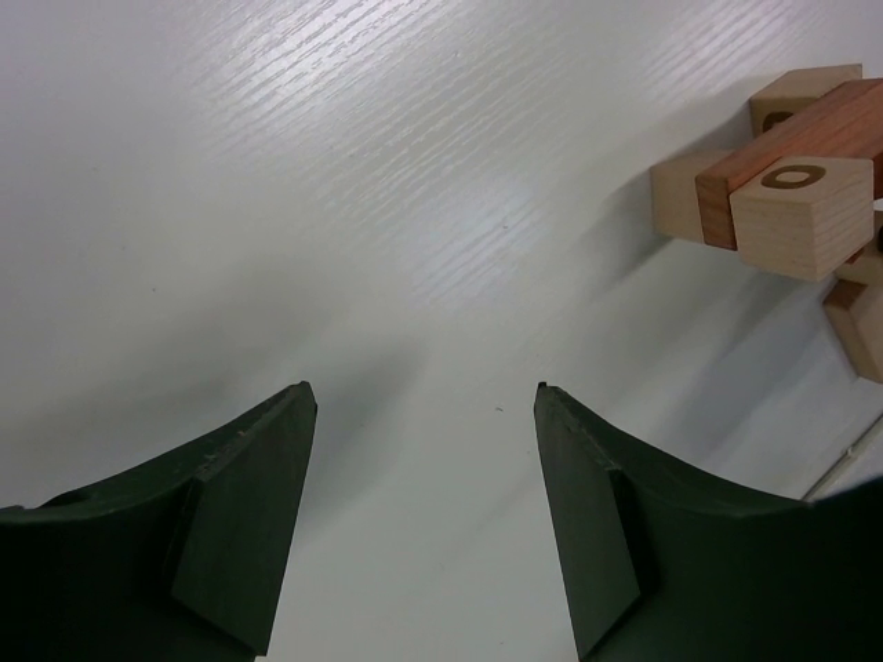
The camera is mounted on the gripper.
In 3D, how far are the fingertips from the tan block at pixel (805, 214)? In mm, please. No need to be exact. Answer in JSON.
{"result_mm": 133}
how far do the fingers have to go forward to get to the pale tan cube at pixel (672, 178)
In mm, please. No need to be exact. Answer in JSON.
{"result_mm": 102}
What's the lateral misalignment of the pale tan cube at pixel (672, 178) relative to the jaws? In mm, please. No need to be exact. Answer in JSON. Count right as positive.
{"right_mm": 98}
